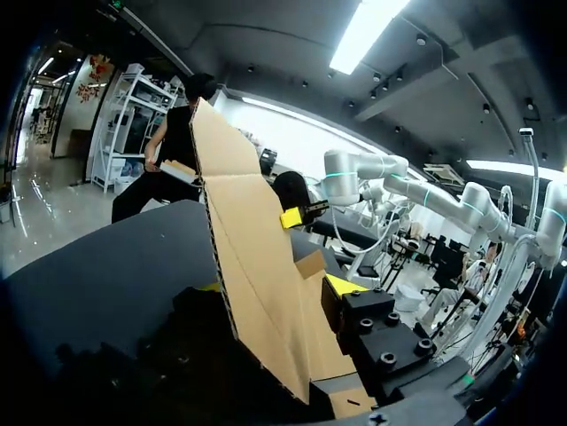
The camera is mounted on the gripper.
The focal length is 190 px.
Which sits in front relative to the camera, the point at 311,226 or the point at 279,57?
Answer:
The point at 311,226
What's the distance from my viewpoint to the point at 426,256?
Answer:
4.8 m
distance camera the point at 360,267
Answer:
1.9 m
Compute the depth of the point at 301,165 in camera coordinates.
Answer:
4.8 m
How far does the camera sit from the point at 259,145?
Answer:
4.7 m
